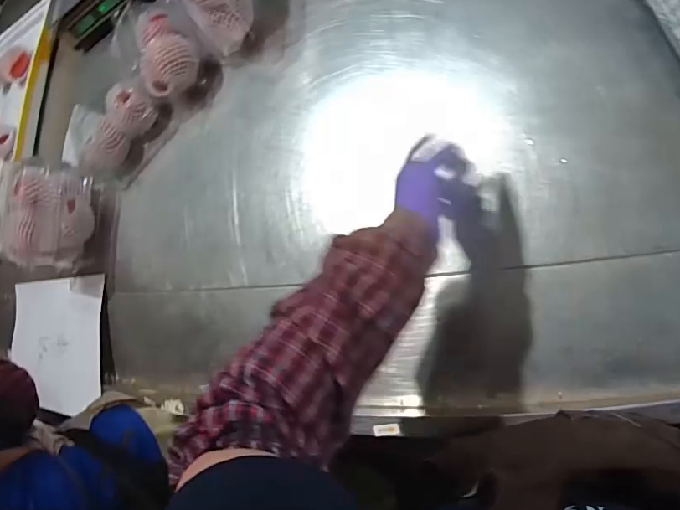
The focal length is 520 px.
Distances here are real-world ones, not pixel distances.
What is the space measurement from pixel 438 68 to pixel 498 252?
0.798ft

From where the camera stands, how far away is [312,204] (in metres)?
0.644

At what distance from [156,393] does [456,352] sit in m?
0.486

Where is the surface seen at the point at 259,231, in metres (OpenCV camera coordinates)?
(-0.107, -0.029, 0.676)

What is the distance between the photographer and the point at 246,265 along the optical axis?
684 mm

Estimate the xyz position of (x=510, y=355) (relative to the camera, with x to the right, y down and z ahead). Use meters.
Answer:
(0.178, 0.110, 0.522)

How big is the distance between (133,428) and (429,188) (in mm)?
500

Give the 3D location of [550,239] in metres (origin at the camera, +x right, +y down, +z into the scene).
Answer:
(0.218, -0.014, 0.504)

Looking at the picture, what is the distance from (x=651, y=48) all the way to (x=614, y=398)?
15.93 inches

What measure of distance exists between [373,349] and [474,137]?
0.289 metres

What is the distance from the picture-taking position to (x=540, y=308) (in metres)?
0.505

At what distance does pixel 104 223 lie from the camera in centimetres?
85.1

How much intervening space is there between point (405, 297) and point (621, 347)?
0.247m

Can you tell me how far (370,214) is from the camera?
2.019 ft

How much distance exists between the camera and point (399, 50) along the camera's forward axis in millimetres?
626

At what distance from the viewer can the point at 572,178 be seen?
49.9 centimetres

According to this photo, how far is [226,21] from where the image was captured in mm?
671

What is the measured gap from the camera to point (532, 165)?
51.8 cm
